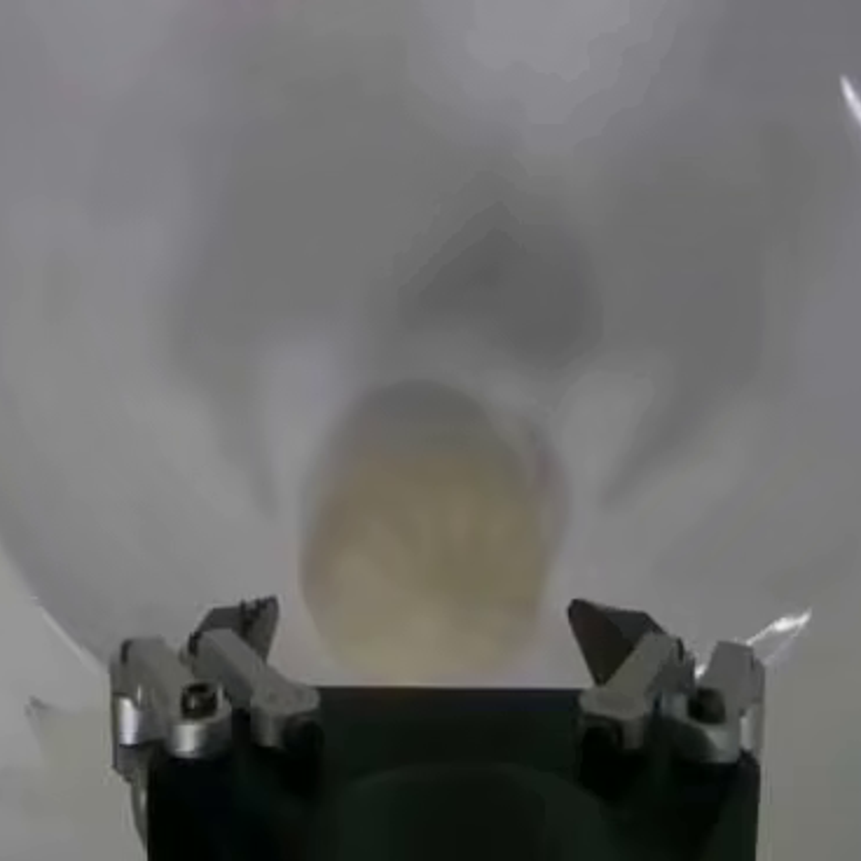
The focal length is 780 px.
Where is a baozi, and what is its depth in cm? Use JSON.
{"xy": [426, 560], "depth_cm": 26.2}
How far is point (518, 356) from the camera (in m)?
0.255
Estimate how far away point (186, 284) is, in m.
0.242
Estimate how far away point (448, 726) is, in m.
0.155
